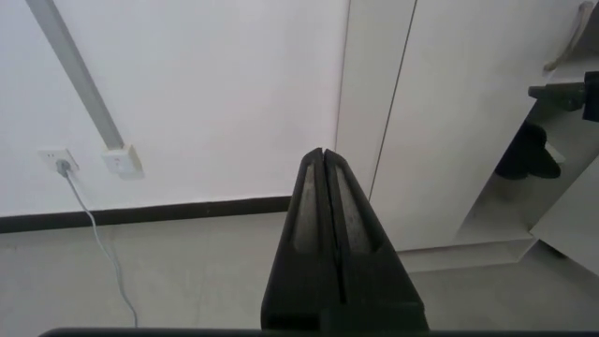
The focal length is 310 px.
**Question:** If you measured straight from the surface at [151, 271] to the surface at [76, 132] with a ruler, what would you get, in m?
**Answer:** around 0.390 m

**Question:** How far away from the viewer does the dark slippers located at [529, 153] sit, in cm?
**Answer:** around 65.1 cm

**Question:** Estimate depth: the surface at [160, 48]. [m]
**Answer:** around 0.592 m

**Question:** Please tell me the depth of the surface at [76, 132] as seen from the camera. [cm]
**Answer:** around 68.4 cm

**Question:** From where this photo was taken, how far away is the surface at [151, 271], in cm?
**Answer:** around 80.3 cm

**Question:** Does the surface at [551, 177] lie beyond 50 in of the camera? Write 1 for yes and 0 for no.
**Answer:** 0

